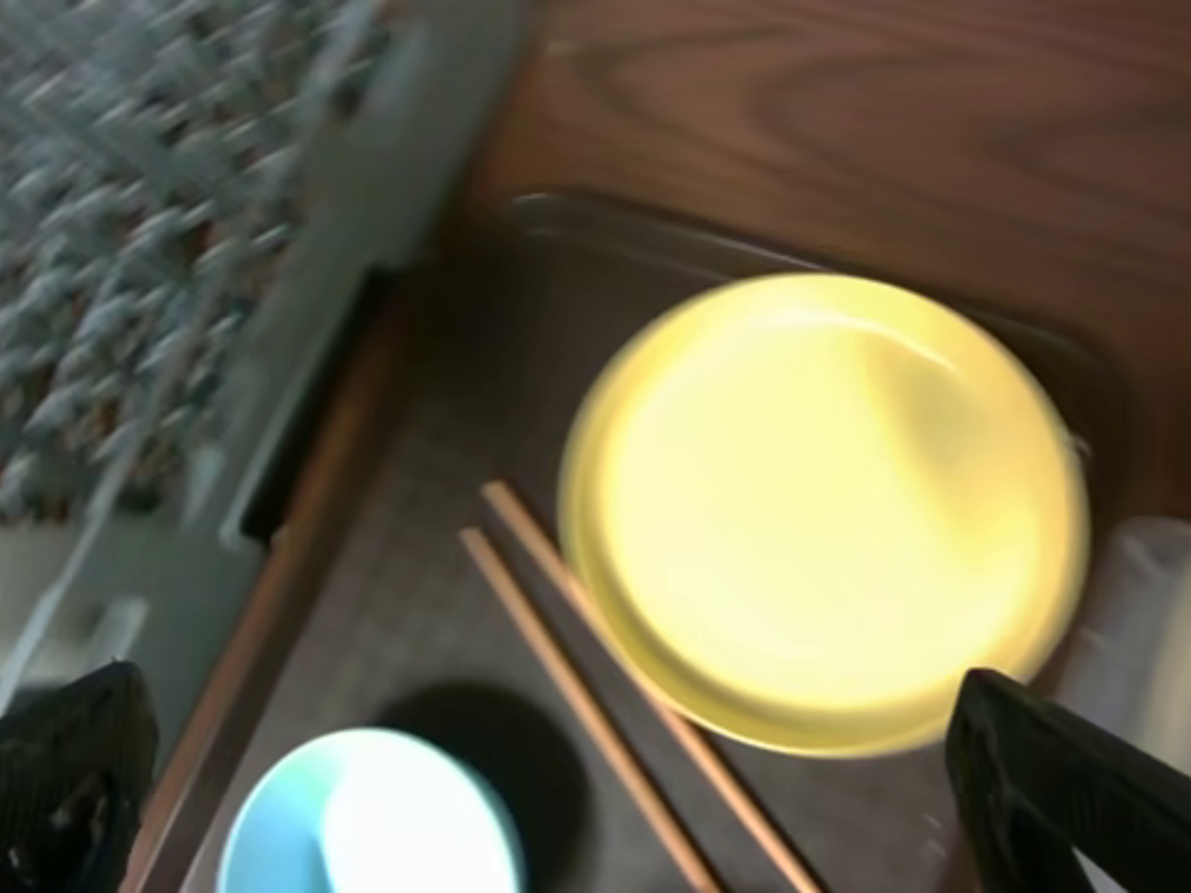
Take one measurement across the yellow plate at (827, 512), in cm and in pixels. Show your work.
Physical span ≈ 18.8 cm
Edges: (618, 652), (1025, 373)
Apparent span = sqrt((1025 - 618)^2 + (652 - 373)^2) = 493 px
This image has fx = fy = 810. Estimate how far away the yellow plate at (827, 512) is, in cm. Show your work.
Distance = focal length * physical span / apparent span = 810 * 18.8 / 493 = 30.9 cm
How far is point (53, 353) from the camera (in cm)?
44.0
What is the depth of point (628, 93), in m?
0.402
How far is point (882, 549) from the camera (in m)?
0.315
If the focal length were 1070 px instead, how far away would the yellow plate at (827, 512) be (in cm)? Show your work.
Distance = focal length * physical span / apparent span = 1070 * 18.8 / 493 = 40.8 cm
